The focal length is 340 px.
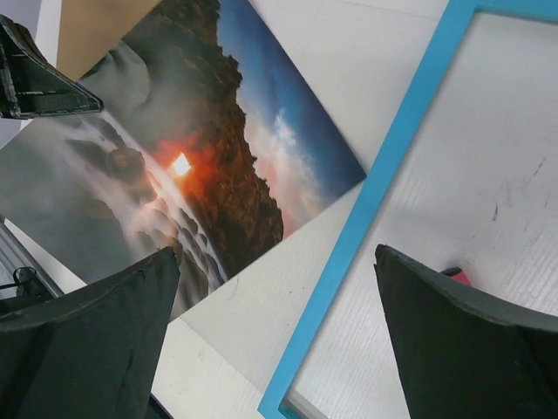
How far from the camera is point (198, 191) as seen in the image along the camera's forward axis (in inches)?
16.17

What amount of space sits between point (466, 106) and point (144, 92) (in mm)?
353

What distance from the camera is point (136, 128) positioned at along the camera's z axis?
1.371ft

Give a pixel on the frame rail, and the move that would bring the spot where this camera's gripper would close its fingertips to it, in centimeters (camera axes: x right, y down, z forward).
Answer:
[393, 157], offset (9.6, -6.5, 13.3)

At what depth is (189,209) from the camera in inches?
16.44

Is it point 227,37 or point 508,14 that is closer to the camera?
point 508,14

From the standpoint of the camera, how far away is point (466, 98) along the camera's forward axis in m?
0.27

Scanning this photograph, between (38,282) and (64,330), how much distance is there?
27.95 inches

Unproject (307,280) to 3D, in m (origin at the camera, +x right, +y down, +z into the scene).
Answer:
(0.028, 0.067, 0.344)

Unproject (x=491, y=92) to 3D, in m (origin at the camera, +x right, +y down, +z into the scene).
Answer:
(0.161, -0.092, 0.256)

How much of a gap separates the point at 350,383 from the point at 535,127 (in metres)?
0.26

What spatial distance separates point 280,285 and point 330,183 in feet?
0.40

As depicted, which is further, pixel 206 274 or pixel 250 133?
pixel 206 274

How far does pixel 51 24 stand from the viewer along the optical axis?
606mm

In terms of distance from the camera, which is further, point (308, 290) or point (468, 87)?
point (308, 290)

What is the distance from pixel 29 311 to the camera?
0.255 ft

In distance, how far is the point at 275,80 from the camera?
35.7 centimetres

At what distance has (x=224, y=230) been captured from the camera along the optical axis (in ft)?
1.31
